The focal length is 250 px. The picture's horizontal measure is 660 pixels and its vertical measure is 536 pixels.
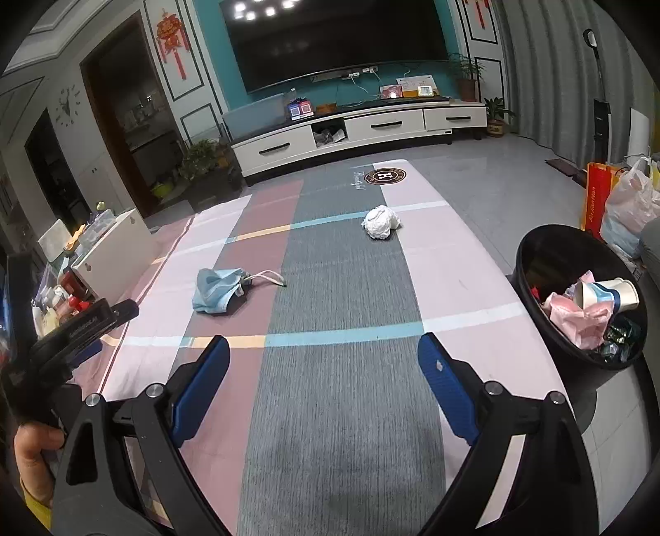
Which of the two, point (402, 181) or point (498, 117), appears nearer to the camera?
point (402, 181)

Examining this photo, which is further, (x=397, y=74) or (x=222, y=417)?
(x=397, y=74)

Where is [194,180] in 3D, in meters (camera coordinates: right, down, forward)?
(-1.053, -0.697, 1.741)

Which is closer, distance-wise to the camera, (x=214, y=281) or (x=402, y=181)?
(x=214, y=281)

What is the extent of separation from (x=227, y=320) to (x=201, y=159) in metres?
1.927

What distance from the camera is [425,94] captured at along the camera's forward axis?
1555 mm

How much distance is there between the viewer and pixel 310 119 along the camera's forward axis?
1540 mm

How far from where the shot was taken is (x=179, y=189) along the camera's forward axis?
2604mm

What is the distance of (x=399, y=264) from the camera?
27.9 cm

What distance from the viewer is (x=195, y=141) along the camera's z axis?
180.1 cm

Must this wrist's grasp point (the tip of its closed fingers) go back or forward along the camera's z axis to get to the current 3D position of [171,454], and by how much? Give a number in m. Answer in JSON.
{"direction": "back", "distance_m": 0.087}

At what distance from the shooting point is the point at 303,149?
1679mm

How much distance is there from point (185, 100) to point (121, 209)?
1475 millimetres

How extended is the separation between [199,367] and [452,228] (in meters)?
0.319

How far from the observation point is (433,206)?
0.350 m

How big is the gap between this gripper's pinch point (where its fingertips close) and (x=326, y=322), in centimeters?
11.8

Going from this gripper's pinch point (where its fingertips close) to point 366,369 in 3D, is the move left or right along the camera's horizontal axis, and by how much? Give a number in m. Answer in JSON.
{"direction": "right", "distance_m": 0.032}

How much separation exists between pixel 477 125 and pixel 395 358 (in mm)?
2159

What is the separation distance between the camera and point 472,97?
150.3cm

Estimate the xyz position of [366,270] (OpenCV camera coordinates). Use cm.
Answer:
(4.5, 0.3, 28.5)

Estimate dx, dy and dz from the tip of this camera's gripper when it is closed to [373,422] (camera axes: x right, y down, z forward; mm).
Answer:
(34, 80, 34)

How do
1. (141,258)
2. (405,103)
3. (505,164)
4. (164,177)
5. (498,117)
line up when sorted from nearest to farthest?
(141,258), (505,164), (405,103), (498,117), (164,177)

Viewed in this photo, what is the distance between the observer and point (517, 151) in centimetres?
140.8

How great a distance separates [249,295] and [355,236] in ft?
0.517

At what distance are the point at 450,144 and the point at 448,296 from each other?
195.0 centimetres

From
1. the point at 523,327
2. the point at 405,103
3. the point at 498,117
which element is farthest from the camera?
the point at 498,117

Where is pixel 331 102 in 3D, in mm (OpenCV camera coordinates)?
(38, -1301, 1689)
